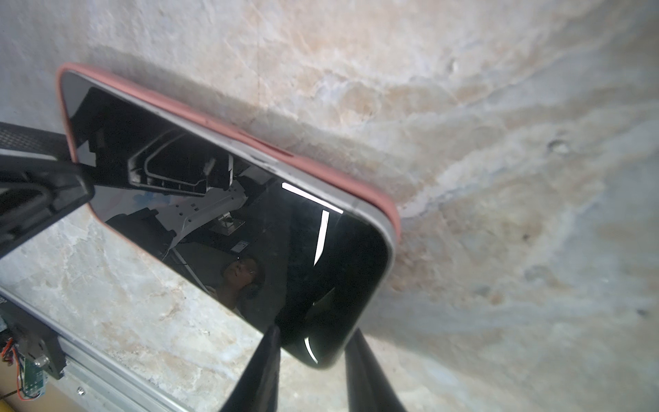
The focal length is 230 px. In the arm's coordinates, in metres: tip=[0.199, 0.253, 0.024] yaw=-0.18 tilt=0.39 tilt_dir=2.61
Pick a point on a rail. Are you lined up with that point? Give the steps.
Rail: at (106, 371)
Going straight down, the gripper lands at: (309, 338)
Gap right in the picture ≈ -0.219 m
Gap up in the picture ≈ -0.138 m
Picture right, in the arm's axes = (cos(yaw), sin(yaw)) = (cos(-0.18), sin(-0.18)) = (0.984, -0.179)
Picture up, in the arm's axes = (-sin(yaw), cos(yaw)) = (0.179, 0.984)
Move = gap right × picture right + gap up × picture up = -0.219 × (0.984, -0.179) + (-0.138) × (0.179, 0.984) = (-0.240, -0.097) m
Target = tip + move = (0.199, 0.253) + (-0.240, -0.097) = (-0.041, 0.156) m
Length of the move = √((-0.240)² + (-0.097)²) = 0.259 m
Lined up (within 0.02 m)? 0.259 ≥ 0.02, so no
